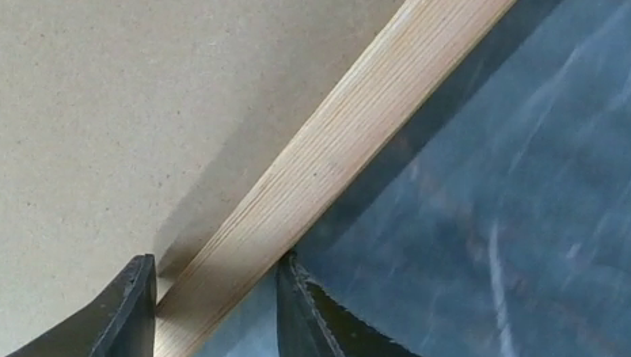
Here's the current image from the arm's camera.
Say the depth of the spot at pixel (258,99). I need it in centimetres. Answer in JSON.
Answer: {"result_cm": 15}
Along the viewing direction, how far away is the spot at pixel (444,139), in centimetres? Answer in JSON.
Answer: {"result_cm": 14}
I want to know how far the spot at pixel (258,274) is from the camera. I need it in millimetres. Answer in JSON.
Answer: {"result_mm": 141}
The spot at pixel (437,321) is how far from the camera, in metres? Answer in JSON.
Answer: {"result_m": 0.14}
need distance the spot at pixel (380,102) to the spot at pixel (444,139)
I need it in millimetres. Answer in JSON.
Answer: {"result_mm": 19}
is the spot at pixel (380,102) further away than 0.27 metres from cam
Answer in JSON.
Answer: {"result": false}
